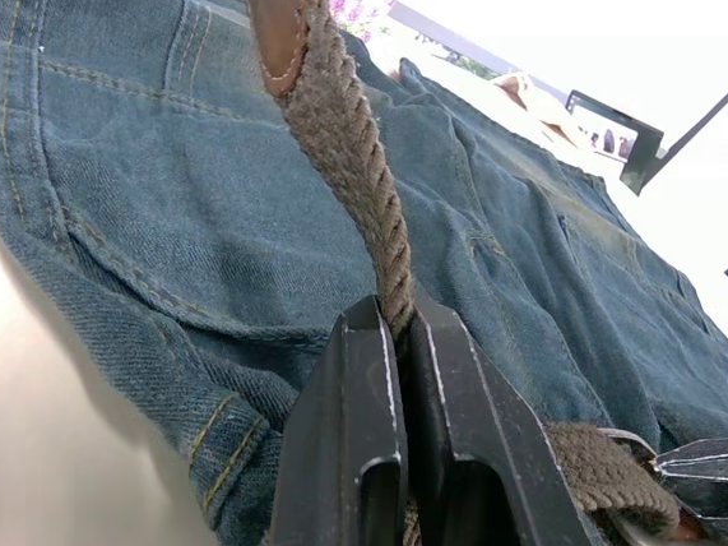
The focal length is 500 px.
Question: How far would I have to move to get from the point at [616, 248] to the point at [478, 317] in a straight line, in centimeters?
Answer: Approx. 25.6 centimeters.

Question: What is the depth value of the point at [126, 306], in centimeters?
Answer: Approx. 12.6 centimeters.

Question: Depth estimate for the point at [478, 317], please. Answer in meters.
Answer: Approx. 0.216 meters.

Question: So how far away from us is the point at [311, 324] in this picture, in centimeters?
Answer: Approx. 16.3 centimeters.

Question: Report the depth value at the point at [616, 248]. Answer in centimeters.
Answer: Approx. 41.3 centimeters.

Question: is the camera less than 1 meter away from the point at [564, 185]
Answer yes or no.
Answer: Yes.

